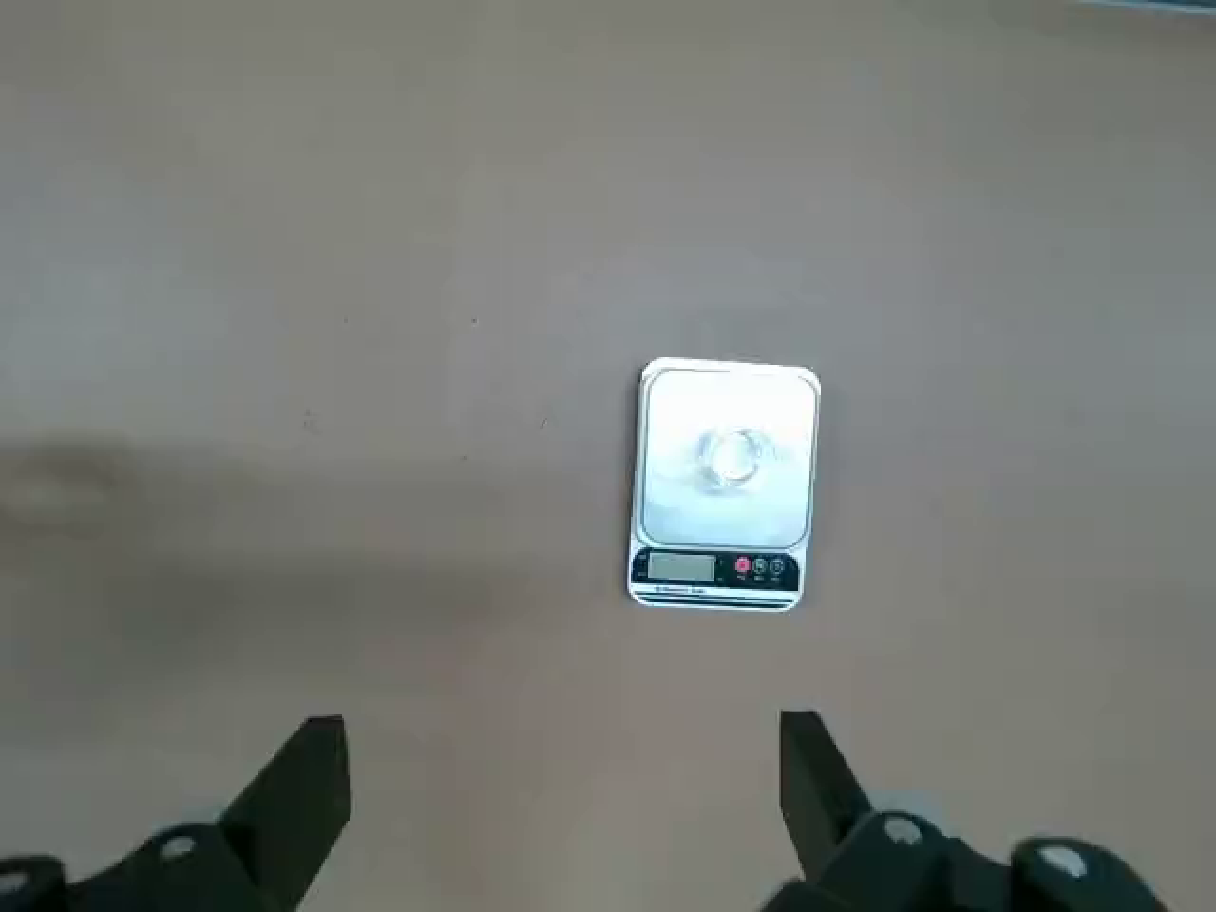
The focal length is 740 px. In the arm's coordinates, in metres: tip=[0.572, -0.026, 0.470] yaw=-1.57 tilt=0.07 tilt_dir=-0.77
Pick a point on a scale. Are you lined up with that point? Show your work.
Scale: pixel (728, 428)
Going straight down, the gripper lands at: (575, 489)
Error right in the picture ≈ 0.122 m
Error up in the picture ≈ 0.050 m
Picture right, in the arm's axes = (cos(yaw), sin(yaw)) = (cos(-1.57), sin(-1.57)) = (0.001, -1.000)
Picture up, in the arm's axes = (-sin(yaw), cos(yaw)) = (1.000, 0.001)
Move = error right * picture right + error up * picture up = 0.122 * (0.001, -1.000) + 0.050 * (1.000, 0.001) = (0.050, -0.122) m
Target = tip + move = (0.572, -0.026) + (0.050, -0.122) = (0.622, -0.148) m
Distance to move = sqrt(0.050^2 + (-0.122)^2) = 0.132 m
Lined up (within 0.02 m)? 0.132 >= 0.02, so no
